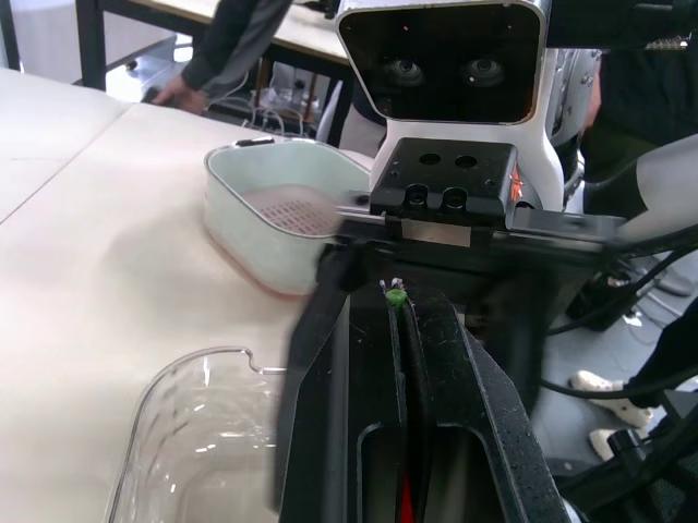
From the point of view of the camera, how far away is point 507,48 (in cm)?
9.3

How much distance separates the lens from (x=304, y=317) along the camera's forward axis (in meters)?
0.13

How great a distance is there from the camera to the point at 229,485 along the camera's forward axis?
0.764ft

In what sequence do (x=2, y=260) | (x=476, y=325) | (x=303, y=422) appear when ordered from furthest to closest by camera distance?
(x=2, y=260) > (x=476, y=325) > (x=303, y=422)

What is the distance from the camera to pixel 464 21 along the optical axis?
90mm

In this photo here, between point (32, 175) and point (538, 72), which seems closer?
point (538, 72)

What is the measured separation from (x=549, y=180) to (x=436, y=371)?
0.307 ft

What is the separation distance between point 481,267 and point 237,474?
0.19 m

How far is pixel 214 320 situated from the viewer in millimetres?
322

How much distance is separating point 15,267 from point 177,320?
4.95 inches

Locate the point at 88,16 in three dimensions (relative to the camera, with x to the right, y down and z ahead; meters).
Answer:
(-0.644, -0.599, 1.043)

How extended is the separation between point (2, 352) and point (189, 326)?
0.356 ft

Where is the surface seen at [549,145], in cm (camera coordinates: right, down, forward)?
(6.0, -3.5, 12.9)

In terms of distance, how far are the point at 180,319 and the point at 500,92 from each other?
0.908 feet

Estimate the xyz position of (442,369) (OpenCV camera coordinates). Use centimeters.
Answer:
(1.4, 1.6, 6.4)

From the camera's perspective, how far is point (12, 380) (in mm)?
244

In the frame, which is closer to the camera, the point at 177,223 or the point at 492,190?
the point at 492,190

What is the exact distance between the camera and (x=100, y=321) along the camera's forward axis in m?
0.29

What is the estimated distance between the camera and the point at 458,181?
0.12 meters

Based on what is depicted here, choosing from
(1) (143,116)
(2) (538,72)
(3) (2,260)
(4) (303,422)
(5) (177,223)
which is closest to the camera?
(4) (303,422)

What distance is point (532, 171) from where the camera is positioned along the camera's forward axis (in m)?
0.13

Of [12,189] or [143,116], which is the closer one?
[12,189]

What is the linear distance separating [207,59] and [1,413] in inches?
30.51
